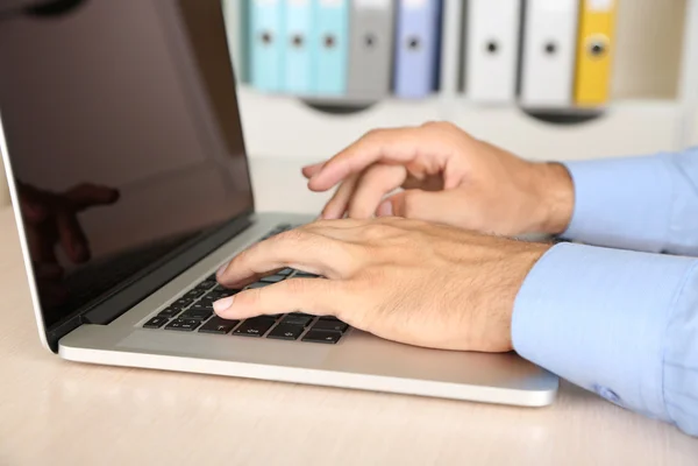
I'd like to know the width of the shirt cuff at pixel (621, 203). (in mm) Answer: 61 millimeters
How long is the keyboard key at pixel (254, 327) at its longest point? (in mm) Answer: 20 millimeters
